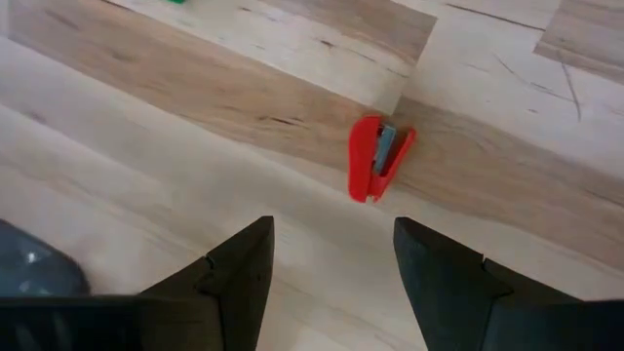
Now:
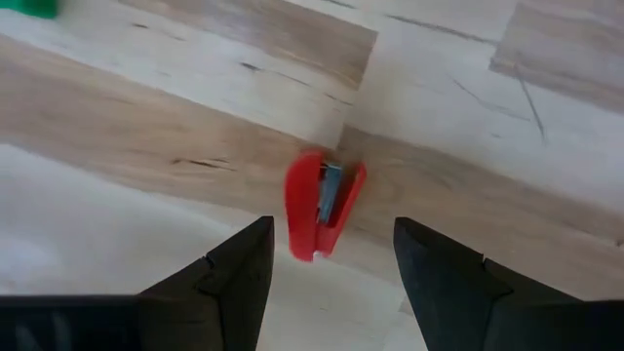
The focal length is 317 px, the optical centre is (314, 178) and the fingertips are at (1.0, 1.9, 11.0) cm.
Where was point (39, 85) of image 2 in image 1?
[167, 54]
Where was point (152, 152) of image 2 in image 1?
[243, 110]
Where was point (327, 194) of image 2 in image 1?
[381, 150]
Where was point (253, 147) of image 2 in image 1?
[325, 110]
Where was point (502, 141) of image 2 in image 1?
[538, 116]
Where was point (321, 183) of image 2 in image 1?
[378, 140]
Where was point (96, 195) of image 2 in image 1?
[197, 142]
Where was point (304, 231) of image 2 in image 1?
[361, 178]
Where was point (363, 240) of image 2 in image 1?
[408, 192]
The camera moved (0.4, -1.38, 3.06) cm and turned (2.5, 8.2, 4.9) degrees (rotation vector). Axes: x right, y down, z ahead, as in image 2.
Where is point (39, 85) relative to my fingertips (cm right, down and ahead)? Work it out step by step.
Same point in image 1: (167, 54)
Lens distortion: small
Without the rotation = (167, 54) rotated by (-2.5, -8.2, -4.9) degrees = (100, 76)
Disparity in x = 100 - 39 = 61 px
Pixels from centre = 100 - 314 = -214 px
Depth = (focal length * move right - pixels from centre * move ahead) / disparity = (317 * 0.4 - (-214) * 3.06) / 61 = (126.8 - (-654.84)) / 61 = 781.64 / 61 = 12.8 cm
Right of the camera: about -11.3 cm
Down from the camera: about -3.8 cm
From the fingertips = (right, down, depth) - fingertips = (-11.3, -3.8, 12.8) - (1.0, 1.9, 11.0) = (-12.3, -5.7, 1.8) cm
If I closed now, would that point be between the fingertips? no
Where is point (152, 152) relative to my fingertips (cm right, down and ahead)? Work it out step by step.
Same point in image 1: (243, 110)
Lens distortion: small
Without the rotation = (243, 110) rotated by (-2.5, -8.2, -4.9) degrees = (189, 130)
Disparity in x = 189 - 152 = 37 px
Pixels from centre = 189 - 314 = -125 px
Depth = (focal length * move right - pixels from centre * move ahead) / disparity = (317 * 0.4 - (-125) * 3.06) / 37 = (126.8 - (-382.5)) / 37 = 509.3 / 37 = 13.8 cm
Right of the camera = (x - centre x) * depth / focal length = (152 - 314) * 13.8 / 317 = -7.1 cm
Down from the camera = (y - centre y) * depth / focal length = (152 - 178) * 13.8 / 317 = -1.1 cm
From the fingertips = (right, down, depth) - fingertips = (-7.1, -1.1, 13.8) - (1.0, 1.9, 11.0) = (-8.1, -3.0, 2.8) cm
If I closed now, would that point be between the fingertips? no
